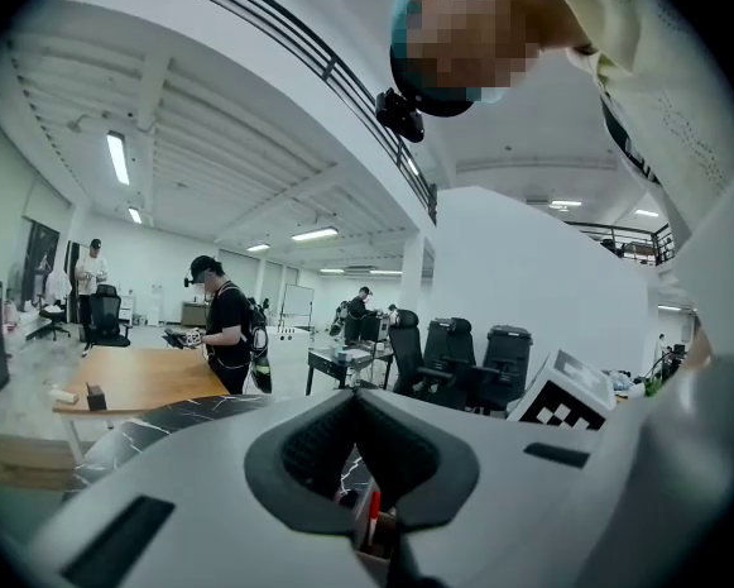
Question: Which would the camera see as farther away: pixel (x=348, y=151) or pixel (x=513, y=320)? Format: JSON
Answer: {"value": "pixel (x=513, y=320)"}

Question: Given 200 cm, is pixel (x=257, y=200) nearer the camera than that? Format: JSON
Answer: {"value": false}

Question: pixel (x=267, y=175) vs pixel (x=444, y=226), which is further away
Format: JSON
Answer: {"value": "pixel (x=444, y=226)"}

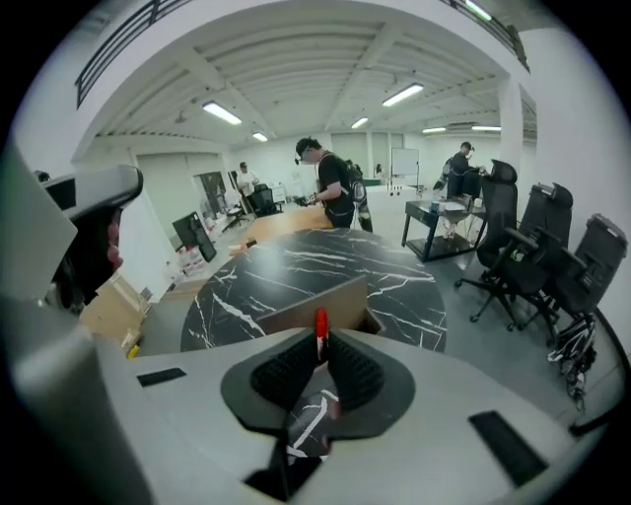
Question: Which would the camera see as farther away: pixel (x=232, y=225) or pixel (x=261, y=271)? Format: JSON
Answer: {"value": "pixel (x=232, y=225)"}

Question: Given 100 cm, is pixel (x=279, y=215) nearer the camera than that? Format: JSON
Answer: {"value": false}

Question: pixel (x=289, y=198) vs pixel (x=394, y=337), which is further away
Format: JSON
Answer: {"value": "pixel (x=289, y=198)"}

